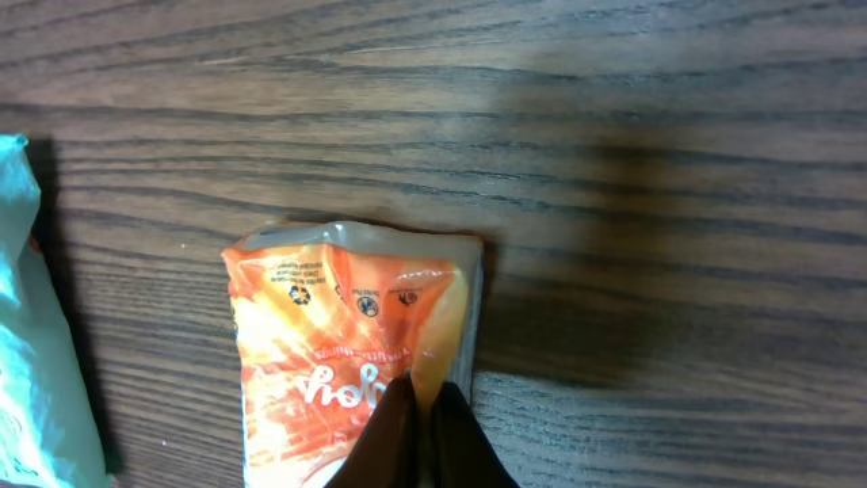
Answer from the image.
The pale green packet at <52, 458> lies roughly 12.5 centimetres from the fingertips.
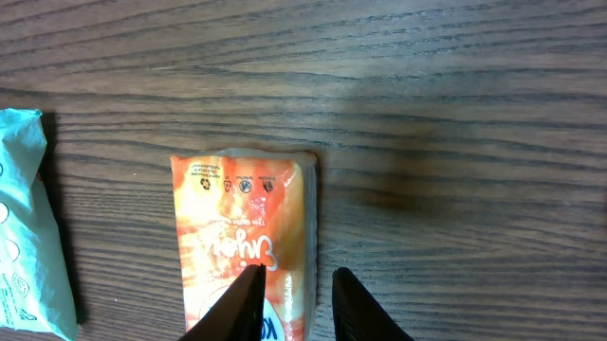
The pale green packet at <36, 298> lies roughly 13.9 centimetres from the fingertips.
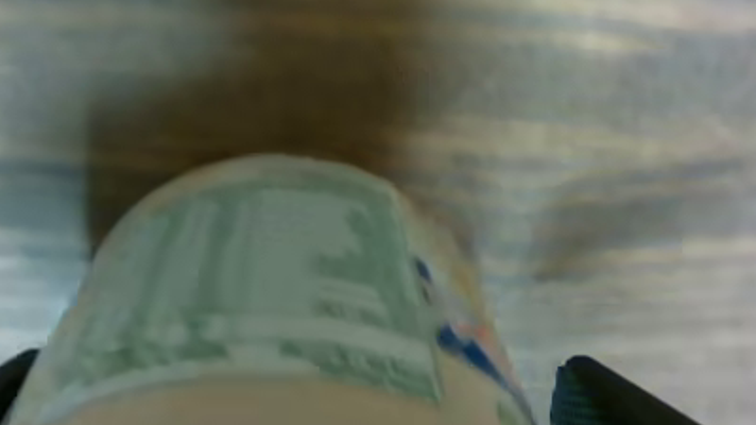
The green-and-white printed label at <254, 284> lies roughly 3.6 centimetres from the fingertips.
